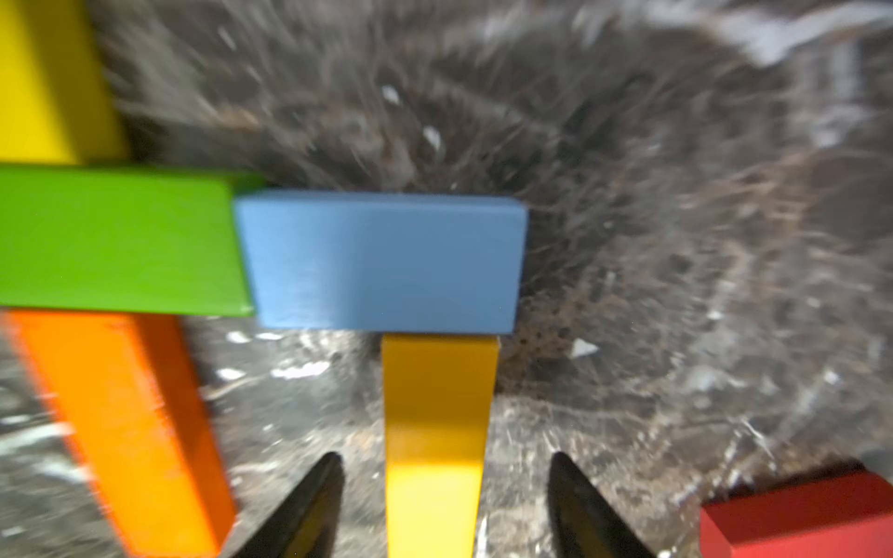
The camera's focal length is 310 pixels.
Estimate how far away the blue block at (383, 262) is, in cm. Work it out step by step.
Real size: about 6.1 cm
Endpoints: (244, 258), (520, 267)
Size in the image = sqrt((520 - 244)^2 + (267 - 258)^2) = 276 px
Depth = focal length * real size / size in the image = 310 * 6.1 / 276 = 6.9 cm
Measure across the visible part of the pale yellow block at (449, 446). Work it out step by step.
Real size: about 2.8 cm
Endpoints: (386, 446), (484, 446)
Size in the image = 484 - 386 = 98 px
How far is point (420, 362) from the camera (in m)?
0.080
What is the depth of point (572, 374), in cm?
9.9
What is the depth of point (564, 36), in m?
0.067
